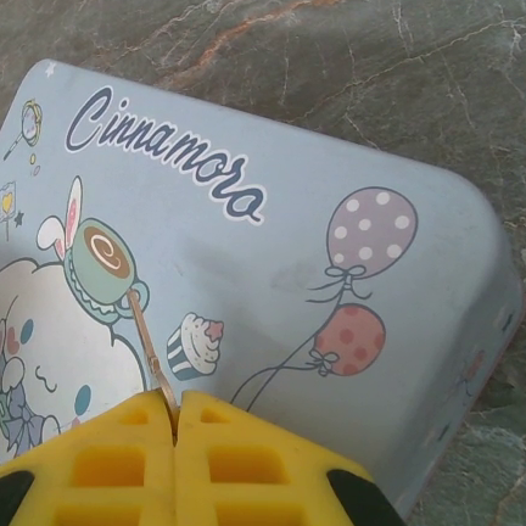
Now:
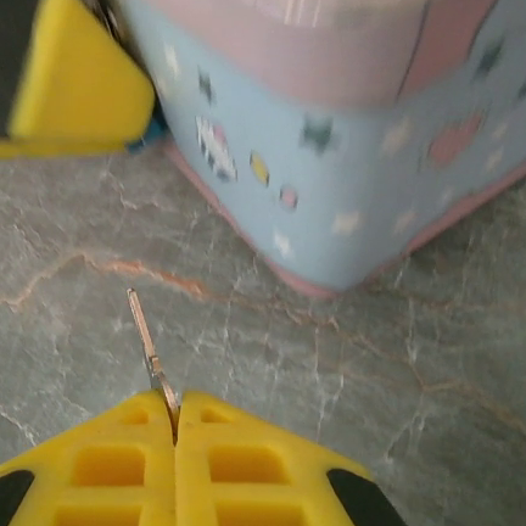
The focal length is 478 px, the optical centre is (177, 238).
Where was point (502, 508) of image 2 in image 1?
out of view
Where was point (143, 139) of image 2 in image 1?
moved
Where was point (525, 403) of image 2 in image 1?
out of view
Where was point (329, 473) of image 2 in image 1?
on the gripper
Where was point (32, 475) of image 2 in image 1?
on the gripper
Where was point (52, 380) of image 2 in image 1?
out of view
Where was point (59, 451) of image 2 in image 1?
on the gripper
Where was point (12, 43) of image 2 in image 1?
out of view
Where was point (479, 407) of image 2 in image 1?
out of view
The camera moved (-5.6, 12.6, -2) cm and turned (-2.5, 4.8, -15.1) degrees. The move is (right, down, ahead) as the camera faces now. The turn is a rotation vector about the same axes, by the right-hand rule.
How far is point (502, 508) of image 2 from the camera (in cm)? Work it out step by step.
Match in image 1: out of view, so can't triangulate
Depth by eye ~ 11.9 cm
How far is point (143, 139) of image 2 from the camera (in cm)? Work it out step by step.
Match in image 1: it moved, so can't triangulate
Depth by eye ~ 13.5 cm
